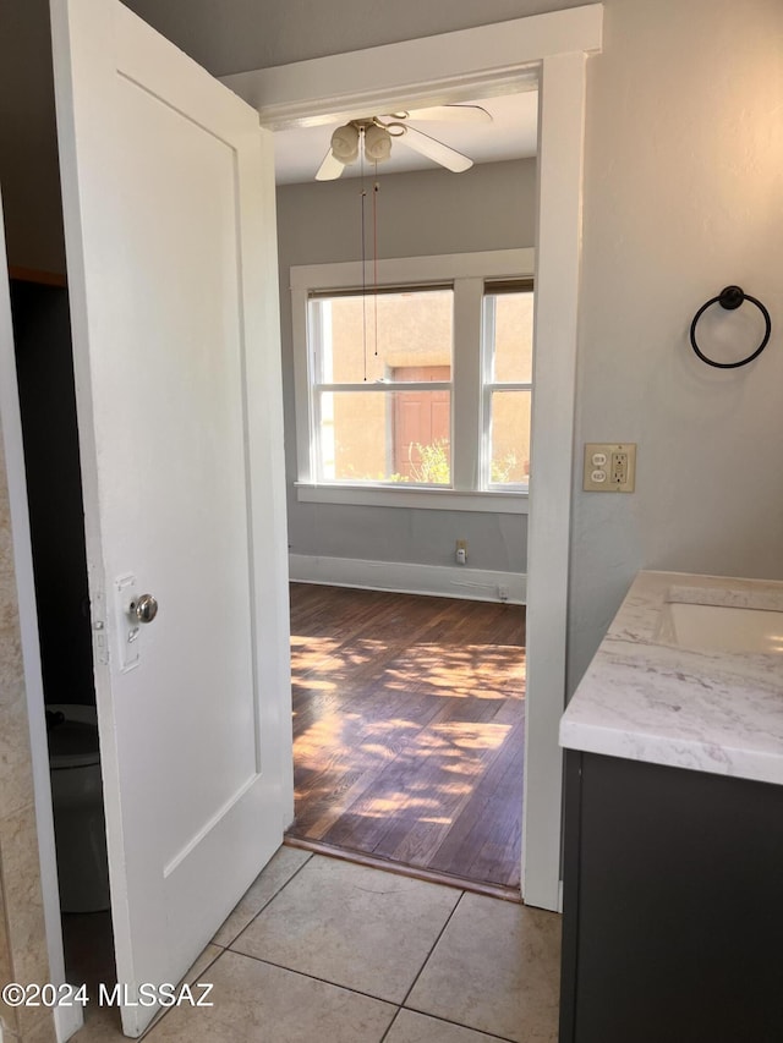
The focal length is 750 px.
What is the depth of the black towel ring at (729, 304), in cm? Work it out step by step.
Edges: (730, 285), (730, 370)
Actual size: about 18.4 cm
Size in the image = 370 - 285 = 85 px
Distance from the camera = focal length * actual size / size in the image = 750 * 18.4 / 85 = 162.4 cm
